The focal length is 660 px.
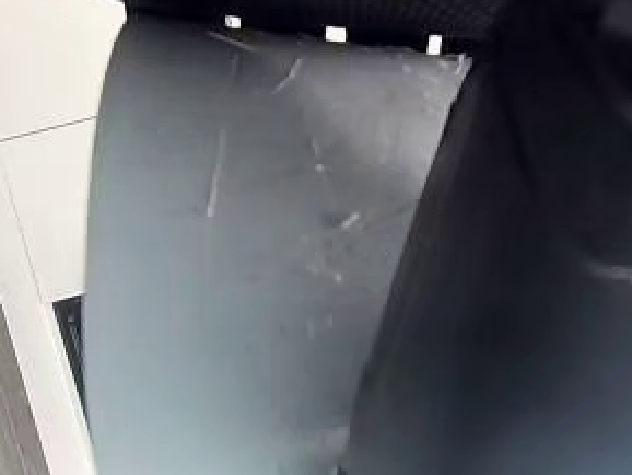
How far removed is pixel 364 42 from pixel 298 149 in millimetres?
23

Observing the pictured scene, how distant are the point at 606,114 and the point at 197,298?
0.192 ft

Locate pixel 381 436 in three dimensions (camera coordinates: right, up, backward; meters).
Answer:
(0.007, -0.020, -0.069)

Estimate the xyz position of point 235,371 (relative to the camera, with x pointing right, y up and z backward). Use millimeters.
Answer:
(-10, -17, -90)

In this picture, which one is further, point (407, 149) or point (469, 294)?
point (407, 149)

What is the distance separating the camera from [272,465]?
9.3 cm

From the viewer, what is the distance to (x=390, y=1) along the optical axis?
78 mm

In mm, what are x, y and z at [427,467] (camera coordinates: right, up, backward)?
(11, -22, -65)

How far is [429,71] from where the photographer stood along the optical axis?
0.10m

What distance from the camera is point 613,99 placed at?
0.152 feet

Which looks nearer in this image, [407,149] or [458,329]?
[458,329]

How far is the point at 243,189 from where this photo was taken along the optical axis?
91mm

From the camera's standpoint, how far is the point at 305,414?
0.09 meters

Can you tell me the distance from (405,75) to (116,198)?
0.145 feet

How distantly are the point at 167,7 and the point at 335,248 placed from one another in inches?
1.64

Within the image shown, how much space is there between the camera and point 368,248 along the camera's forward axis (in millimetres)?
90

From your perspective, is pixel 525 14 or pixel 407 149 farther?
pixel 407 149

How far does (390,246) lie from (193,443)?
0.121ft

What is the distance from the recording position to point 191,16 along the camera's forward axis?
0.10 meters

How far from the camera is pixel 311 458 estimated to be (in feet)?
0.30
